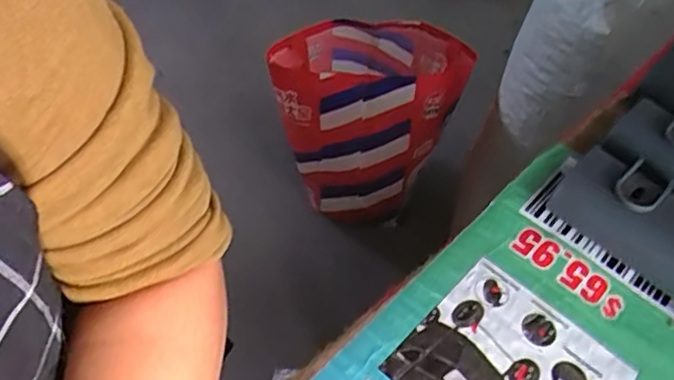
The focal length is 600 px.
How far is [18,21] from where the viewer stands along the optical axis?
0.185 m

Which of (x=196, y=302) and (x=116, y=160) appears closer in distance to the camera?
(x=116, y=160)

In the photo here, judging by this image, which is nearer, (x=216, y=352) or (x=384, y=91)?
(x=216, y=352)

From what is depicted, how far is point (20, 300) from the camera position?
0.659 feet

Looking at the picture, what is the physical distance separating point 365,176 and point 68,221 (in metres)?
0.949

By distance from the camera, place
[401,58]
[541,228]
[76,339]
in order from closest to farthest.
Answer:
[76,339]
[541,228]
[401,58]

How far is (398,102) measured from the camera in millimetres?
1088

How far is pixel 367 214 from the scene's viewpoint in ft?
4.198

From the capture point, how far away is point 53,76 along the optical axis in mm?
203

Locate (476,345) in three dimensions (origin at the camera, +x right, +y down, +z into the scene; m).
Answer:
(0.078, 0.087, 0.336)

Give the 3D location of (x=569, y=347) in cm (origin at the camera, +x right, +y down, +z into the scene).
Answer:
(13.0, 8.8, 33.8)

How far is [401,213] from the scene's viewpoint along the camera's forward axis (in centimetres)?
124.8

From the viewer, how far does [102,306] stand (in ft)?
0.848

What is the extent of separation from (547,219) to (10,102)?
1.025ft

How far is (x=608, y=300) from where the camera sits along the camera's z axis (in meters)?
0.358

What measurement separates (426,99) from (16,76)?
93.9 cm

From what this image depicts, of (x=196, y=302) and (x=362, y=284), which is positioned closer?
(x=196, y=302)

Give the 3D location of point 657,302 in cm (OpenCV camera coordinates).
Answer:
(19.0, 6.7, 35.9)

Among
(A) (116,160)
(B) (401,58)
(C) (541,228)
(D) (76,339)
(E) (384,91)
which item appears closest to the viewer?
(A) (116,160)

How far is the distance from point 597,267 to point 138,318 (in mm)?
270

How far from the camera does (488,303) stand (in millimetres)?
352

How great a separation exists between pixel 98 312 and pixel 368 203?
1.019 meters

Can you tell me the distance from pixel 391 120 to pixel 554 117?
0.298m
